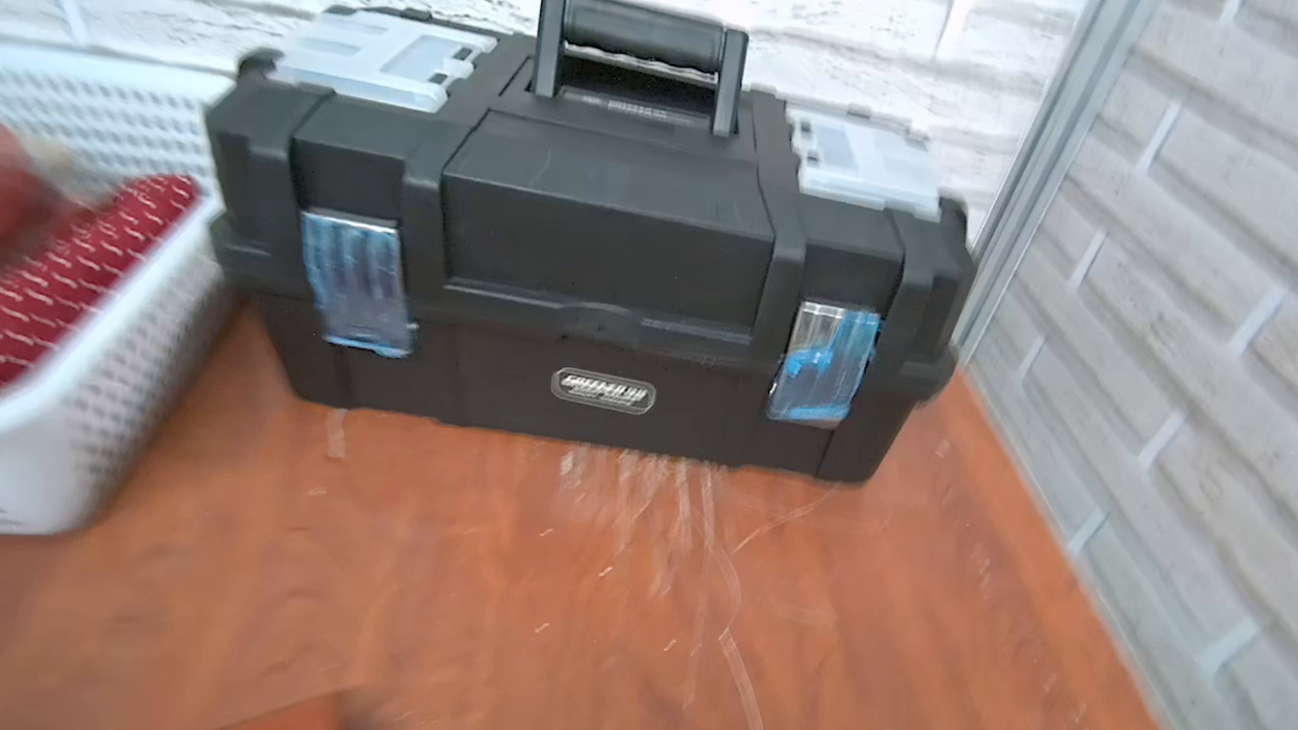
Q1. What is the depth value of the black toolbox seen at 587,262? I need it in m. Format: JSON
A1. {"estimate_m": 0.339}

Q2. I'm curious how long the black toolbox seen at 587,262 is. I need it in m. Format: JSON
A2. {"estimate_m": 0.382}

